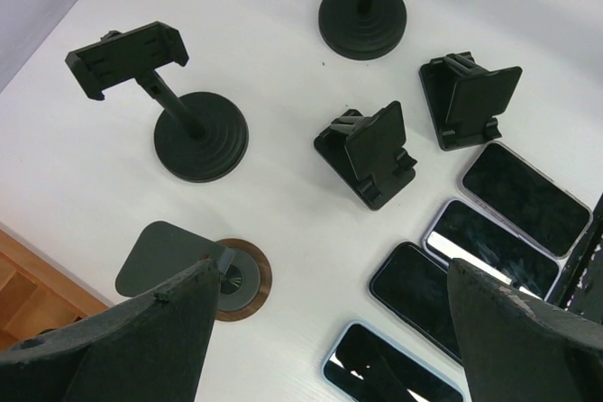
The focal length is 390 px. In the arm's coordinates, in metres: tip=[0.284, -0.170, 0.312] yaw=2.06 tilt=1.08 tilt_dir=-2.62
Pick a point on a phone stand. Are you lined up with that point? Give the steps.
Phone stand: pixel (470, 92)
Spot straight below the gripper: (347, 284)
Offset right in the image ≈ 0.128 m
Offset up in the image ≈ 0.189 m
Image right, in the arm's axes = (cos(yaw), sin(yaw)) = (cos(2.06), sin(2.06)) = (-0.470, 0.883)
Image up, in the arm's axes = (-sin(yaw), cos(yaw)) = (-0.883, -0.470)
Move = offset right * image right + offset up * image up = 0.128 * (-0.470, 0.883) + 0.189 * (-0.883, -0.470) = (-0.227, 0.024) m
Goal = tip + move = (0.284, -0.170) + (-0.227, 0.024) = (0.057, -0.146) m
Length of the move = sqrt((-0.227)^2 + 0.024^2) = 0.228 m
Lined up (within 0.02 m)? 0.228 >= 0.02, so no
